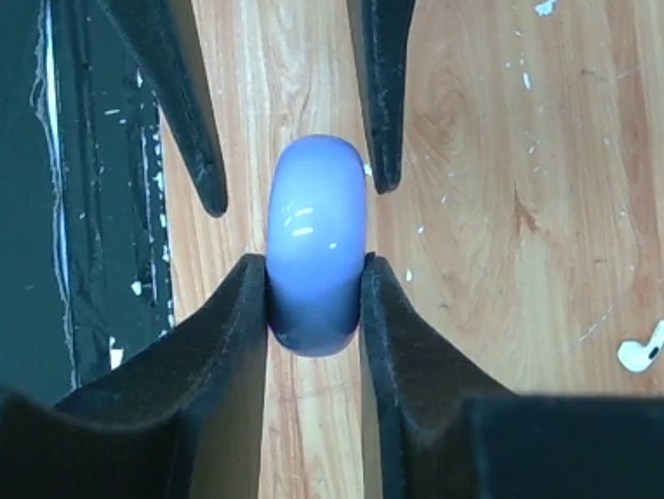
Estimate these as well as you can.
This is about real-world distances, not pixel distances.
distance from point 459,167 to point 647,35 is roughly 4.9 inches
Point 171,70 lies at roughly 5.7 inches from the camera.
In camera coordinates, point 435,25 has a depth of 14.5 inches.
